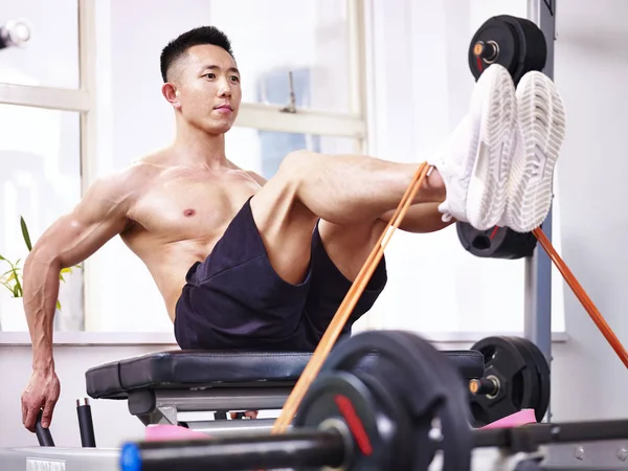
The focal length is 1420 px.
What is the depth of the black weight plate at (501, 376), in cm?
323.8
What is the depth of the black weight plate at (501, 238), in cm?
332.4
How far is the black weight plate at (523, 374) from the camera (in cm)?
316.8
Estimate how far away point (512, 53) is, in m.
3.191
